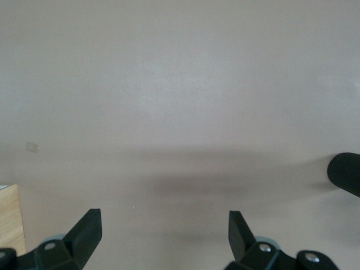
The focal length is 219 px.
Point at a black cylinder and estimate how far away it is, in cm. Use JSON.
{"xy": [344, 174], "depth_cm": 50.5}
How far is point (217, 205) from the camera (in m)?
0.57
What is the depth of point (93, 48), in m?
0.53
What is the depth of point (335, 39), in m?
0.53
